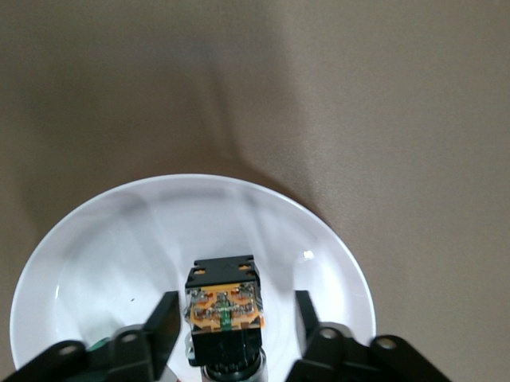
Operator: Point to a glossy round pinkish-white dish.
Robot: (103, 255)
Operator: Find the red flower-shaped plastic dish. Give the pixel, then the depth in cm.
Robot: No red flower-shaped plastic dish in view, so I can't say.
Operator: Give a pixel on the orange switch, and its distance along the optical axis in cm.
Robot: (225, 306), 13.8 centimetres
